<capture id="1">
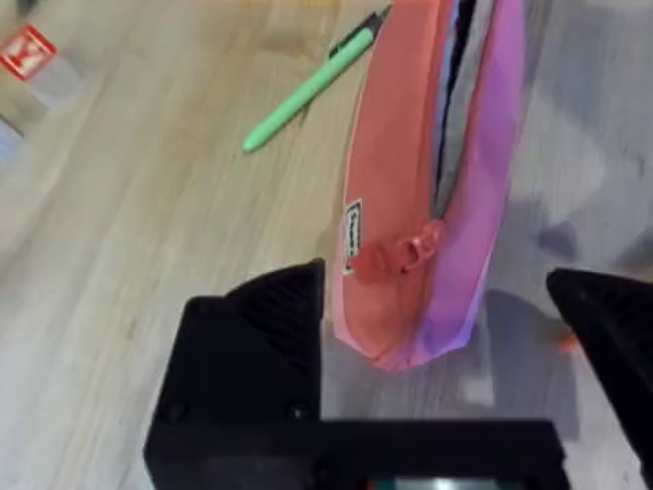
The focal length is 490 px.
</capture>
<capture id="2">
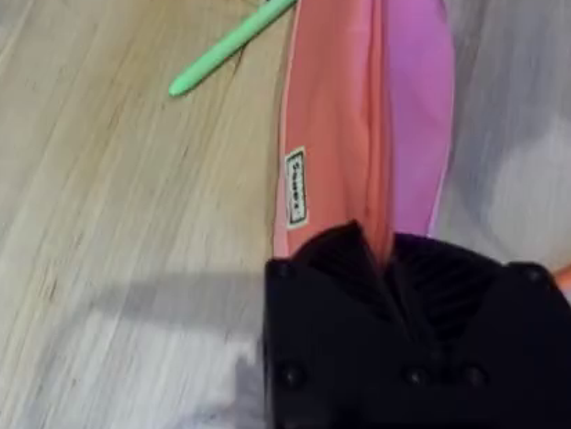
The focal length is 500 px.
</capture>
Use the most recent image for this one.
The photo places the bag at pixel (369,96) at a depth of 20.0 centimetres.
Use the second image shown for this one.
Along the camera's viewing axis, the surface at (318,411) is 10.4 centimetres out.
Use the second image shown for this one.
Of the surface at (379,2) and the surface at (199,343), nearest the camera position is the surface at (379,2).
